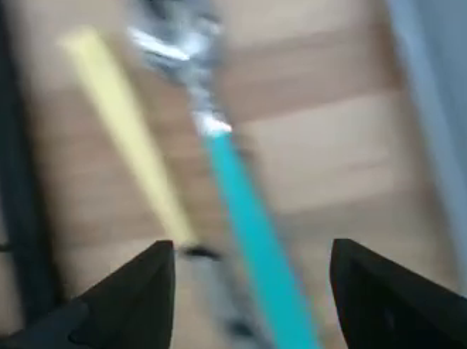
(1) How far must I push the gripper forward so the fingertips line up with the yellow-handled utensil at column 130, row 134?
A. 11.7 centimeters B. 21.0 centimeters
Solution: A.
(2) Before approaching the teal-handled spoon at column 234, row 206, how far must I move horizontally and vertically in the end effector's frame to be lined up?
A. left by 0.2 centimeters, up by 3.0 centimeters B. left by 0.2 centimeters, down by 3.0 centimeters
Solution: B.
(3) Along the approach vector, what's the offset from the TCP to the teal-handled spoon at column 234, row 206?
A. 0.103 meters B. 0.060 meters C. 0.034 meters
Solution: A.
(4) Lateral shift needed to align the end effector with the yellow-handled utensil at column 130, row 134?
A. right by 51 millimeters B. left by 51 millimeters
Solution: B.
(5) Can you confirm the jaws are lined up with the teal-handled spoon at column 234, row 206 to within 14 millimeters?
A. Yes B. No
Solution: B.
